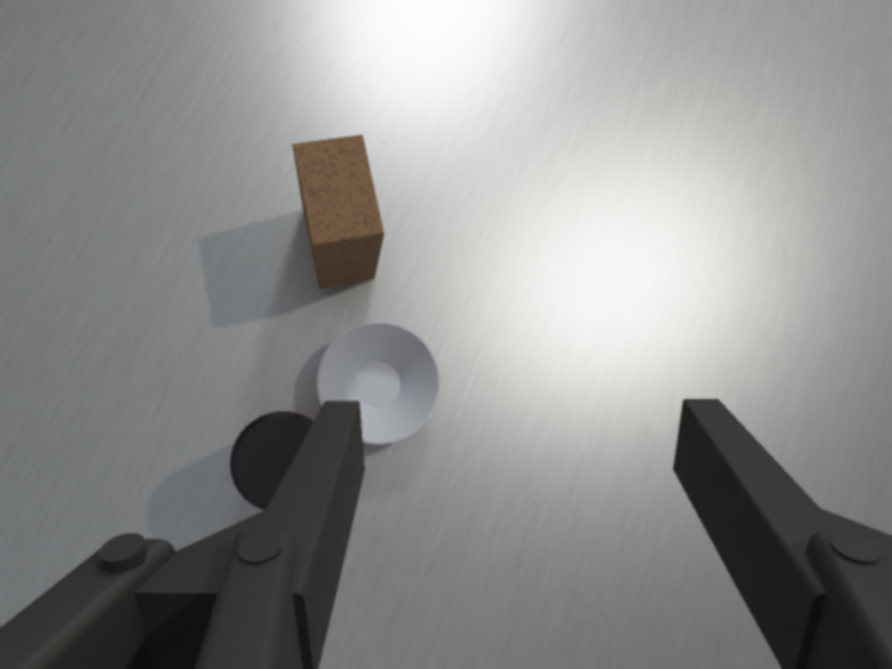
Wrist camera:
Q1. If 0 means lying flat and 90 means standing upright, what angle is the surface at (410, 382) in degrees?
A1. about 46°

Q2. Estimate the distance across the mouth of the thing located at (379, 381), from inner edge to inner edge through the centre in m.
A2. about 0.097 meters

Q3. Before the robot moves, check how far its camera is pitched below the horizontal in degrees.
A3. about 77°

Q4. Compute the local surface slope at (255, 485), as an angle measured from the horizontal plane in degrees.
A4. about 0°

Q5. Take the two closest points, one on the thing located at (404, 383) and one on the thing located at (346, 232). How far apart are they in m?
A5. about 0.042 meters

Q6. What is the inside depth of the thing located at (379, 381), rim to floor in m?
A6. about 0.030 meters

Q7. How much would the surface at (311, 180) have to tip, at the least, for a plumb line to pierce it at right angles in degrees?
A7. about 0°

